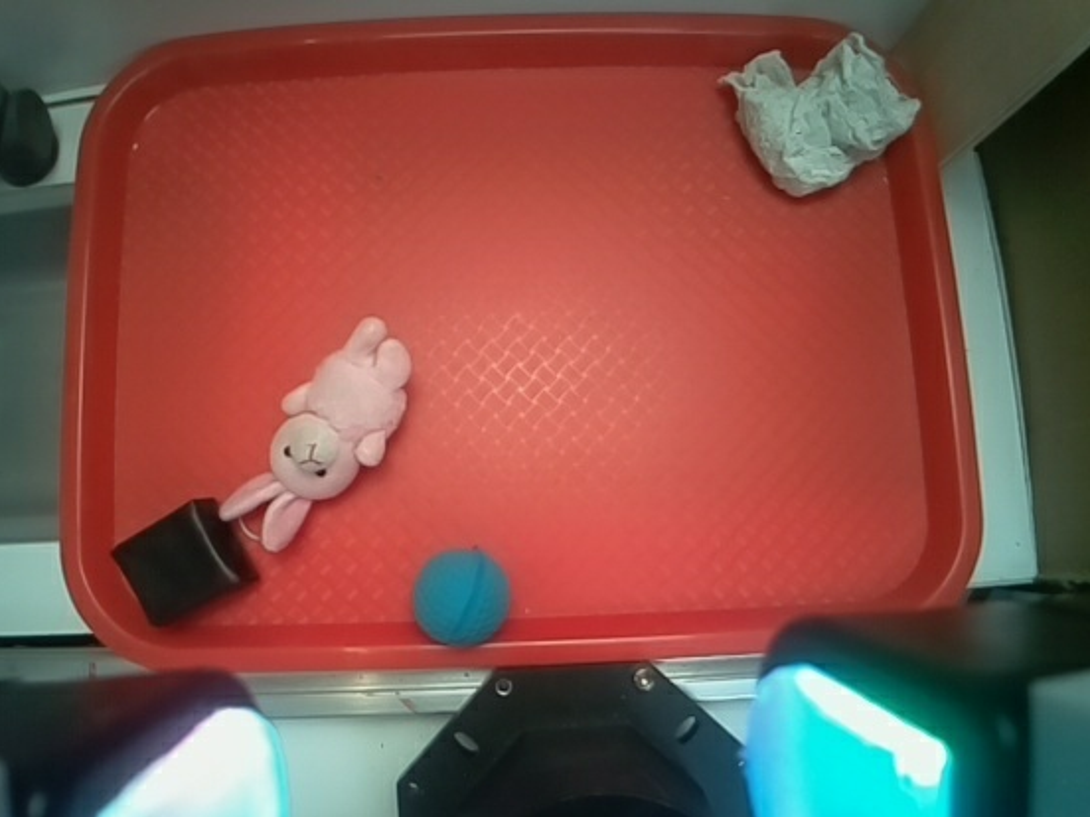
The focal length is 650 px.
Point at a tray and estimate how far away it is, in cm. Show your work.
Position in the image: (520, 38)
Opposite edges: (68, 350), (959, 335)
Size in the image = √((959 - 68)² + (350 - 335)²) = 891 px
Physical size ≈ 41.7 cm
Depth = focal length · physical size / size in the image = 650 · 41.7 / 891 = 30.4 cm
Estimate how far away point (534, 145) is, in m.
0.314
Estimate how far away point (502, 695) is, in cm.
27.5
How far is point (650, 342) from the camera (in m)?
0.307
